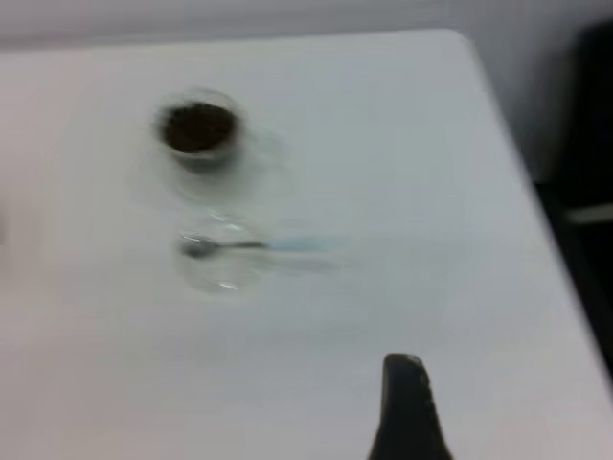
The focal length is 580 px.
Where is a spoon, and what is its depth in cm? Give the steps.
Location: (196, 246)
Opposite edges: (180, 246), (325, 250)
Size in the image = √((325 − 180)² + (250 − 246)²) = 145 px
Actual size ≈ 10.7 cm
Distance = focal length × actual size ÷ size in the image = 580 × 10.7 ÷ 145 = 42.8 cm
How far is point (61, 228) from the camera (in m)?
0.442
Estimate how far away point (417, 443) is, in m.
0.091
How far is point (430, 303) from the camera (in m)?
0.403
